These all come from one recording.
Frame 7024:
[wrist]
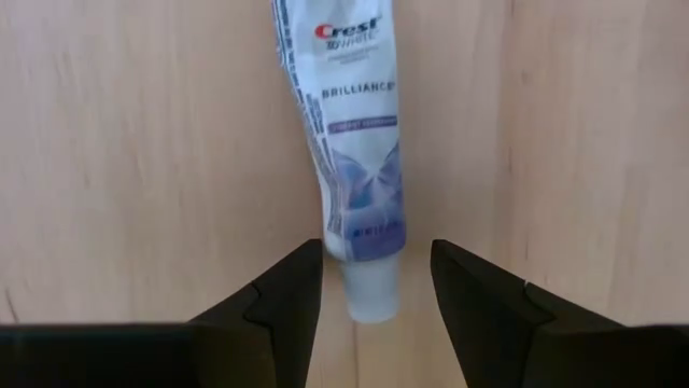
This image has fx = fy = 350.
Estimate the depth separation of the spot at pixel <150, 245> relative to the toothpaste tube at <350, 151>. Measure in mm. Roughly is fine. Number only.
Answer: 21
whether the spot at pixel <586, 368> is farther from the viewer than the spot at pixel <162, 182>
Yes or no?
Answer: No
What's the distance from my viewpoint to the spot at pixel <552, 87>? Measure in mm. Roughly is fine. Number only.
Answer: 109
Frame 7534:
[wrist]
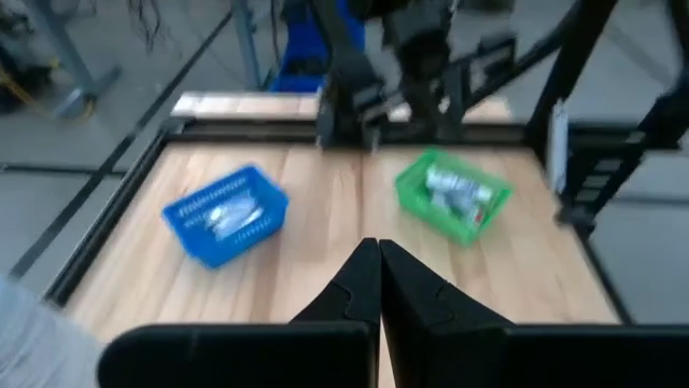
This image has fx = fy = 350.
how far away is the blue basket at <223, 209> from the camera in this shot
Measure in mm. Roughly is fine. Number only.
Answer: 546
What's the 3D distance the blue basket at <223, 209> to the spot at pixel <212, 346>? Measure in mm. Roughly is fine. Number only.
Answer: 542
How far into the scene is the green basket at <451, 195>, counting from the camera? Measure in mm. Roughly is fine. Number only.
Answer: 563
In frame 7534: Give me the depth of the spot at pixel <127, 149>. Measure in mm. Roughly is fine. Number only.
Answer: 2046
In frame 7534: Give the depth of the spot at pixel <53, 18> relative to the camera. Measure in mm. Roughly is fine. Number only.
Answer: 2114
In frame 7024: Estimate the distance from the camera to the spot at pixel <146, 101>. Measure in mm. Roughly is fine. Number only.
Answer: 99
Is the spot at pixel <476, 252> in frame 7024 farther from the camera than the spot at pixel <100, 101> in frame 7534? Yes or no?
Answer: No
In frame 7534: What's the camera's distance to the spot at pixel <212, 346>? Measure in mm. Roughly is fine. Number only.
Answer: 35
